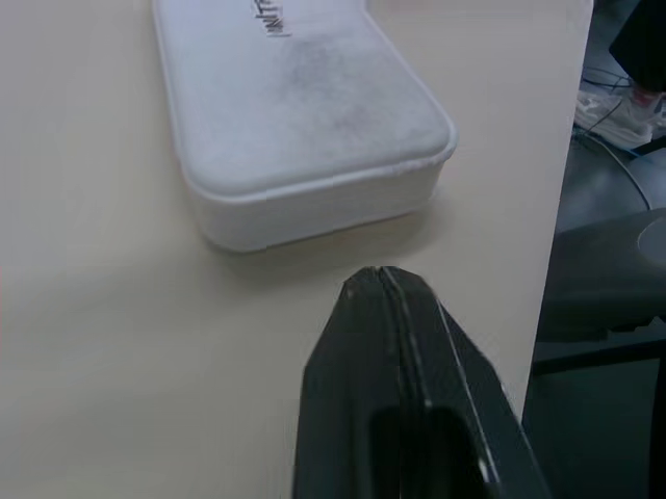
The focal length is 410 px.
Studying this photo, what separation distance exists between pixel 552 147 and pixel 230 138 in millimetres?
146

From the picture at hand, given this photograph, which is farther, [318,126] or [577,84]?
[577,84]

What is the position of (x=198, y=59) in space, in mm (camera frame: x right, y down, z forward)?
(-44, -63, 133)

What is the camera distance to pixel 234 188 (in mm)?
106

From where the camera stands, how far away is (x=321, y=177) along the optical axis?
0.11 meters

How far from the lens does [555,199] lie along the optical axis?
0.529ft

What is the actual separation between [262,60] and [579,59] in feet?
0.66

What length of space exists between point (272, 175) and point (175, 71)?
5.7cm

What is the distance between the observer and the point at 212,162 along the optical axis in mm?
109

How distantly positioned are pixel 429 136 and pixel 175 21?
0.10 meters

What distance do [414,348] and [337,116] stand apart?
0.08 meters

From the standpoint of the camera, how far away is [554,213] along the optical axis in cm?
15.6

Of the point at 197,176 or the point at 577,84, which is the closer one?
the point at 197,176

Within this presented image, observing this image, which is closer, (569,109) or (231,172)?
(231,172)

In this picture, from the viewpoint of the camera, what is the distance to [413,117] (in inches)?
4.83

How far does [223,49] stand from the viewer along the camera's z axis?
136 millimetres

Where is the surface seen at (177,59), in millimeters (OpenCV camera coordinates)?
(-51, -63, 134)

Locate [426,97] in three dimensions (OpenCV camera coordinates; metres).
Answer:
(0.029, -0.049, 0.129)

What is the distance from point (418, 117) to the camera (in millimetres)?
123

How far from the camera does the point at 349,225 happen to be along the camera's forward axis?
0.13 meters
